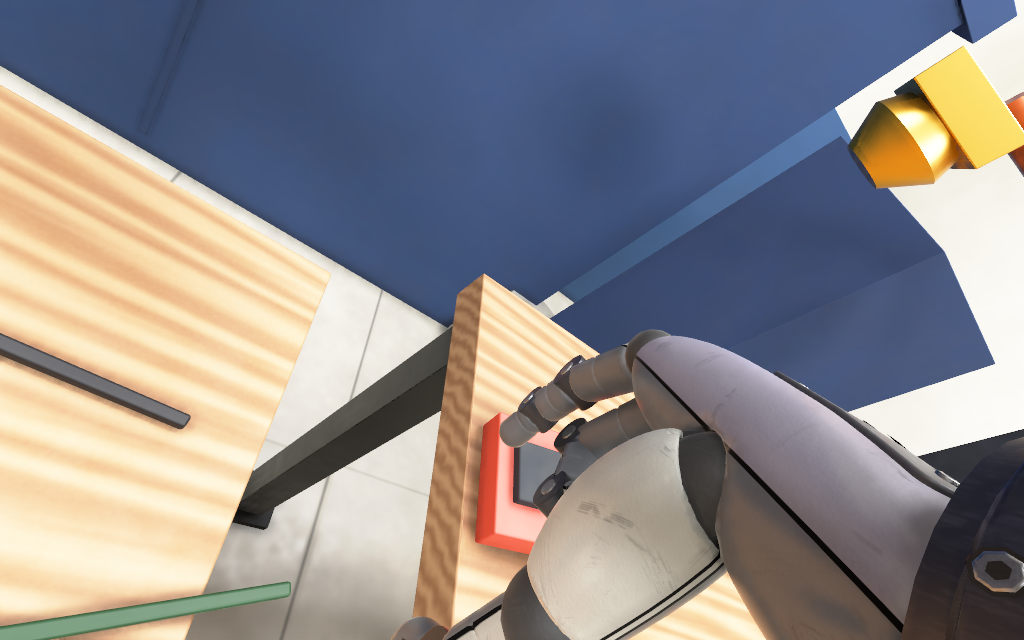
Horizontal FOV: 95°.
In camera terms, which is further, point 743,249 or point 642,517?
point 743,249

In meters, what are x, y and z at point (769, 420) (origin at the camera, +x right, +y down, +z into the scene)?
(0.039, 0.015, 0.071)

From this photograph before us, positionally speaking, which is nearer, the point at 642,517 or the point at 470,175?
the point at 642,517

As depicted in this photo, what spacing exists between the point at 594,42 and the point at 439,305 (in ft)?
2.92

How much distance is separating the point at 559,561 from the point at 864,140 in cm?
74.9

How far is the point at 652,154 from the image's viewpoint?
44.69 inches

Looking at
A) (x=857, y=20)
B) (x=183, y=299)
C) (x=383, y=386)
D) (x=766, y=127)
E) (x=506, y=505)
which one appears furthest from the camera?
(x=766, y=127)

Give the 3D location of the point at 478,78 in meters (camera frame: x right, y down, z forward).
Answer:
(-0.072, -0.520, 1.012)

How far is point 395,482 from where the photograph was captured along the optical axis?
1217mm

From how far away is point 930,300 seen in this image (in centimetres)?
88.2

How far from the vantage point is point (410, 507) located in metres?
1.21

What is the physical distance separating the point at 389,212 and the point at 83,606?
115.5cm

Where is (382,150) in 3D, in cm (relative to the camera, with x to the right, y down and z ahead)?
(-31.5, -41.3, 114.3)

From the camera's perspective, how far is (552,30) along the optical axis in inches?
37.00

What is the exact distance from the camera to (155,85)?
103.4cm

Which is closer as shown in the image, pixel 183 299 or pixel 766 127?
pixel 183 299

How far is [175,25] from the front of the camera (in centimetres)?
94.5

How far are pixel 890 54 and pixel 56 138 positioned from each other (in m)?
1.32

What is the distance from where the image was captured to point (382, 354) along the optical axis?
138.5cm

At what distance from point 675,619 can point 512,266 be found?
1057 mm

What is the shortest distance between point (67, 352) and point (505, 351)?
1.110 ft

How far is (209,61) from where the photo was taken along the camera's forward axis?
3.276 ft

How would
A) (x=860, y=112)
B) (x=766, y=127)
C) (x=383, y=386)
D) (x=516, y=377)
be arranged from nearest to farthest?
1. (x=516, y=377)
2. (x=383, y=386)
3. (x=766, y=127)
4. (x=860, y=112)
